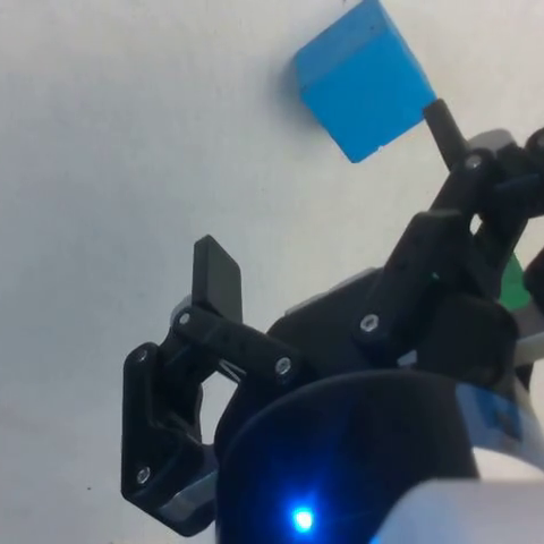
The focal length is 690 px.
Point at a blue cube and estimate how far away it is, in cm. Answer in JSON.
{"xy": [363, 77], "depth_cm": 31.9}
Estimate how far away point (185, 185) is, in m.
0.416
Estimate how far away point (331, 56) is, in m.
0.329
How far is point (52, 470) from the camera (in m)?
0.596
